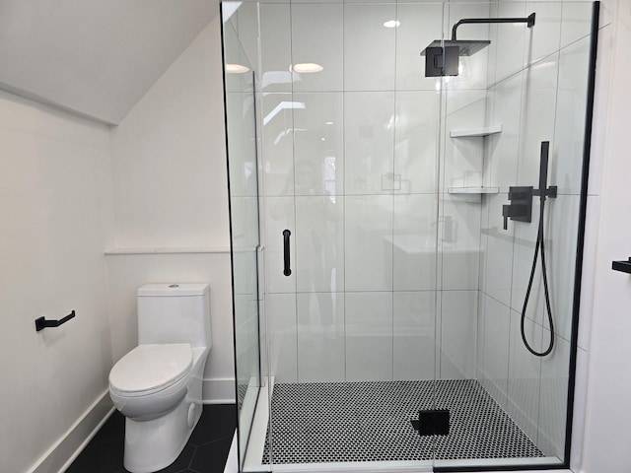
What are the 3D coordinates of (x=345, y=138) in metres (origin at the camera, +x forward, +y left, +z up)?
(1.97, -0.14, 0.47)

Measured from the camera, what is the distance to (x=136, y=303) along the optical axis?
2637 millimetres

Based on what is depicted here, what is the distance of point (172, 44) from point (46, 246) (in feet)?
4.36

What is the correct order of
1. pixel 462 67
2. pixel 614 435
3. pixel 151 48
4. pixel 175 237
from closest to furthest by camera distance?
1. pixel 614 435
2. pixel 462 67
3. pixel 151 48
4. pixel 175 237

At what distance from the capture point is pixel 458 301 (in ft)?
6.76

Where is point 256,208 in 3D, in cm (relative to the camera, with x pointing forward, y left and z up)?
(197, 28, 13)

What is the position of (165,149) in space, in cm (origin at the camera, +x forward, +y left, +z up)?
(263, 96, 56)

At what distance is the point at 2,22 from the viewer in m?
1.43

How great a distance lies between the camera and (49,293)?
201 cm

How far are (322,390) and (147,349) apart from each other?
1.02 meters

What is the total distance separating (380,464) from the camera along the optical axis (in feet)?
5.83

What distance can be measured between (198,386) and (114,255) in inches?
38.4

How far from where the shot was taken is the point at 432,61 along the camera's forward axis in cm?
186

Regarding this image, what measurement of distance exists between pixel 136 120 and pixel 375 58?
1559mm

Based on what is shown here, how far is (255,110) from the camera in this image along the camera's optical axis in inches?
75.4

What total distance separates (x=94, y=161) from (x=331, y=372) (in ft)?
6.05

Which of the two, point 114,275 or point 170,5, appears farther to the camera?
point 114,275

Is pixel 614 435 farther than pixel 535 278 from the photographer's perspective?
No

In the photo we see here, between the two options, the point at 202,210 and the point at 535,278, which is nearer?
the point at 535,278

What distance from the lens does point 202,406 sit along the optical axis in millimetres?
2607

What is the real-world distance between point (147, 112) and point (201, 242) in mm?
884

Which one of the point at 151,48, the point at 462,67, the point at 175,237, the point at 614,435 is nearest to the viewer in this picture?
the point at 614,435

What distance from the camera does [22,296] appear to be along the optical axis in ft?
5.95
